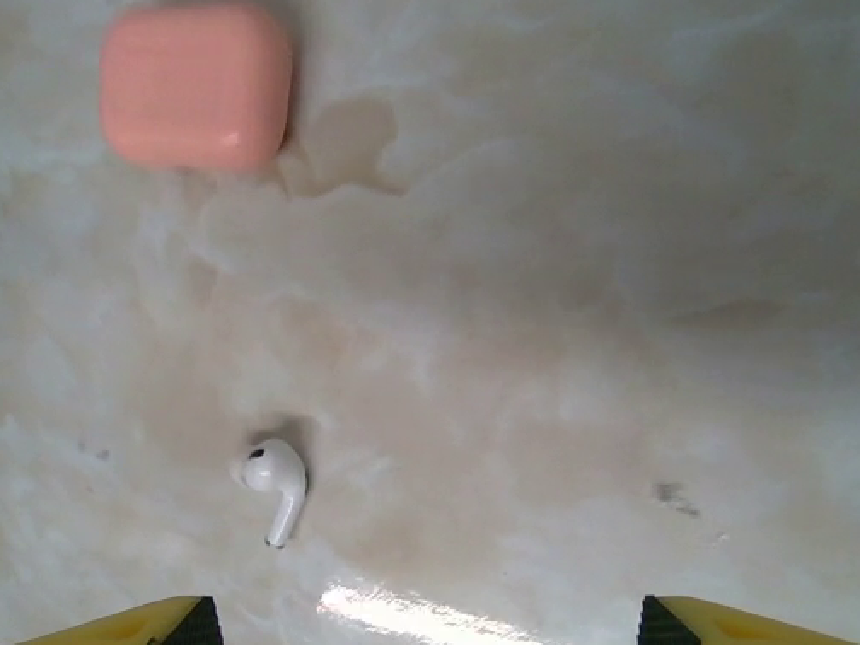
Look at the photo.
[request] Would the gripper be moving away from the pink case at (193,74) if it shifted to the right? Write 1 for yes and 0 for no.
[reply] 1
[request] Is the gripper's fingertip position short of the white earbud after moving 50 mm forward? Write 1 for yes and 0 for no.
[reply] 1
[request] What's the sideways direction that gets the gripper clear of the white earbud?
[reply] right
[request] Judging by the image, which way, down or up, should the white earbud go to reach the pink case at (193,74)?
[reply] up
